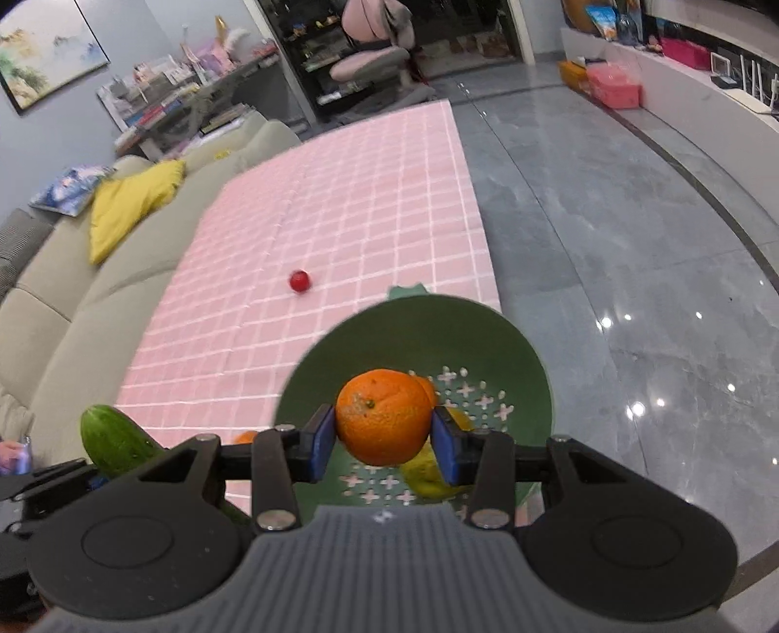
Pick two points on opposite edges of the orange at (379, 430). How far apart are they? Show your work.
Physical size: about 3.7 cm
Endpoints: (373, 465), (392, 370)
Apparent size = sqrt((392 - 373)^2 + (465 - 370)^2) = 97 px
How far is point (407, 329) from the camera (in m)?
0.305
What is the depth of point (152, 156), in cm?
153.4
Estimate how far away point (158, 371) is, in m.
0.505
